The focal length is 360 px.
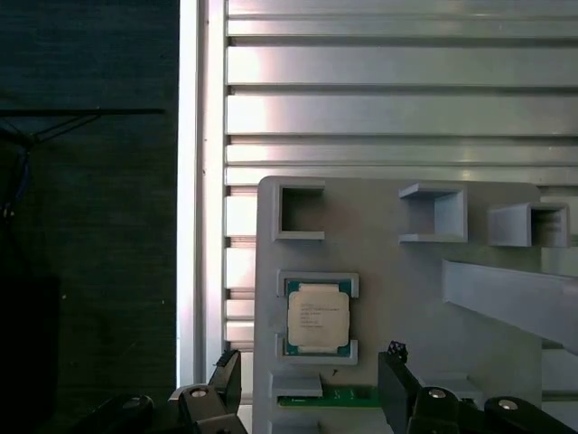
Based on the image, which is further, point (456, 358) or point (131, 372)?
point (131, 372)

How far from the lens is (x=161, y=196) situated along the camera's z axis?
1123 millimetres

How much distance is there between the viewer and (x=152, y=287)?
1.112 meters

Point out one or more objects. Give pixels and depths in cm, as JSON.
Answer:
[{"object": "cpu", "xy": [318, 315], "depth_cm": 25.3}, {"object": "green memory stick", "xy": [329, 397], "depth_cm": 24.6}]

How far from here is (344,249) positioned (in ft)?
0.887

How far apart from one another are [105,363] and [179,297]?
103.2 cm

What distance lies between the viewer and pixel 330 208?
272mm

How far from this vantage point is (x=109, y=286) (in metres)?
1.111

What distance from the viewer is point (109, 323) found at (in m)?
1.106

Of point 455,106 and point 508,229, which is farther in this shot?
point 455,106

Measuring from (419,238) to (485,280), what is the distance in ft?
0.150

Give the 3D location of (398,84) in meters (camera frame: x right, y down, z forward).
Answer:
(0.088, -0.109, 0.282)

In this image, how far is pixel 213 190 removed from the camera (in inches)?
11.02

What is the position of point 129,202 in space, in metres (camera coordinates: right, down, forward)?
(-0.498, -0.059, 1.123)

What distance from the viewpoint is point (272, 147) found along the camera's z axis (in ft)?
0.920

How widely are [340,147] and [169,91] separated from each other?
101.8cm

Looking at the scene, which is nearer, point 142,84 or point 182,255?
point 182,255

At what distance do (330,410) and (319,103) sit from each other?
23.4cm
